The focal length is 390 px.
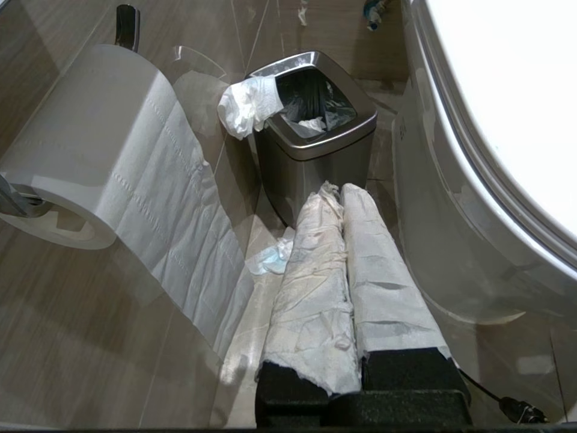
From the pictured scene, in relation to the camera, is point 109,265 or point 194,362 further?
point 194,362

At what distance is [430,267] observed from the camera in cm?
68.2

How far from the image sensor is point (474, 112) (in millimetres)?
407

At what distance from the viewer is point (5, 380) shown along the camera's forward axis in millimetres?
247

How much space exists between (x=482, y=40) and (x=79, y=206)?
49.2 centimetres

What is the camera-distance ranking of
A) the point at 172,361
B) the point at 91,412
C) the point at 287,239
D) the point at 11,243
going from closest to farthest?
the point at 11,243, the point at 91,412, the point at 172,361, the point at 287,239

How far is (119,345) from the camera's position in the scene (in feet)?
1.240

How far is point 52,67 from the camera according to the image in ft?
0.856

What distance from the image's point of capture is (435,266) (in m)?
0.662

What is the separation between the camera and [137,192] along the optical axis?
0.679 ft

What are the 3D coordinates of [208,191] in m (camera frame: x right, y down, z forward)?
(-0.060, -0.018, 0.295)

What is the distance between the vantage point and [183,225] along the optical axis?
0.264m

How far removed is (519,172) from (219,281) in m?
0.296

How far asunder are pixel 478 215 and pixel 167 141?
33.2cm

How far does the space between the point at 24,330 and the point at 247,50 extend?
2.067ft

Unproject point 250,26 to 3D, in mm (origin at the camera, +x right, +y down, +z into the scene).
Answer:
(-71, -363, 754)

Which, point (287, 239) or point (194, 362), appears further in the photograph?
point (287, 239)
